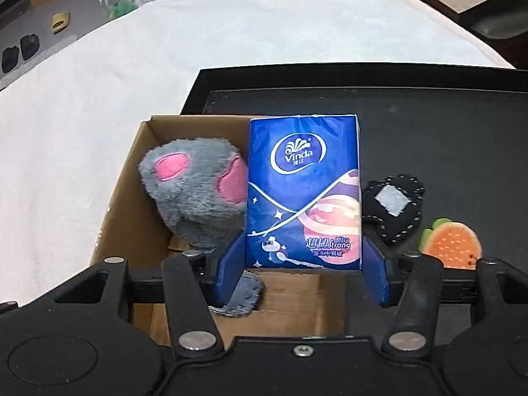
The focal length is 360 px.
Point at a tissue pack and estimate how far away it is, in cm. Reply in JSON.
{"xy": [303, 206], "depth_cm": 13.7}
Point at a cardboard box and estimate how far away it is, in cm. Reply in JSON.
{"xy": [298, 304], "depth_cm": 26.3}
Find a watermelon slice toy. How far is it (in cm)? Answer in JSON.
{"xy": [450, 241], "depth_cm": 25.5}
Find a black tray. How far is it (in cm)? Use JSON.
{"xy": [489, 144], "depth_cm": 33.4}
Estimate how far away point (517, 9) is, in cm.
51.1
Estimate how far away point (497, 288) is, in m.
0.071
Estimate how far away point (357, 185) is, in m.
0.138
